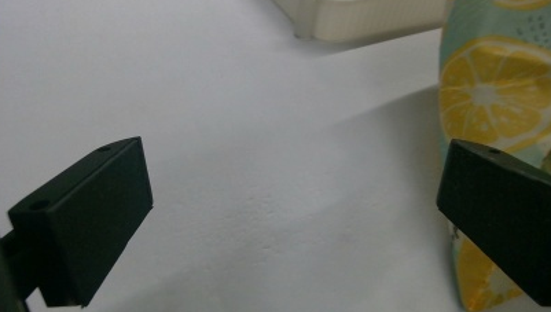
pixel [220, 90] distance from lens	20.7 cm
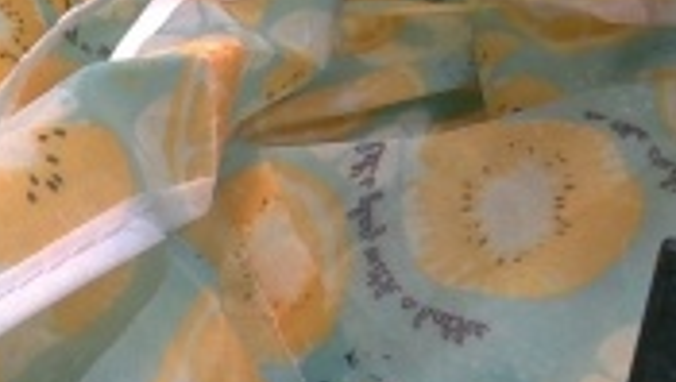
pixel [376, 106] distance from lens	22.2 cm
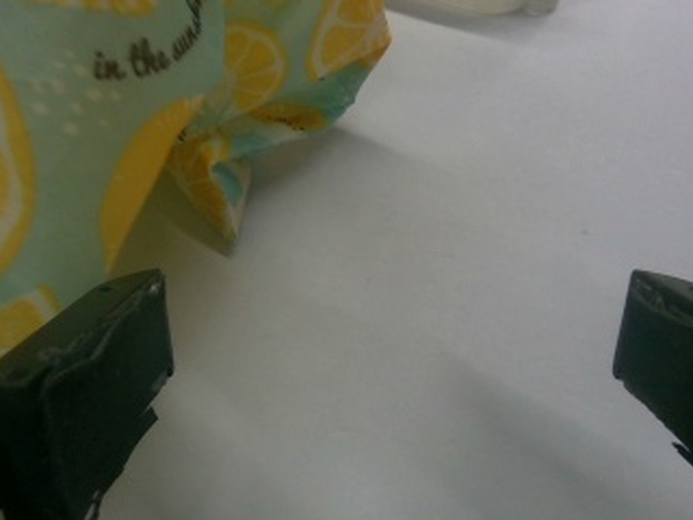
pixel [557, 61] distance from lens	19.7 cm
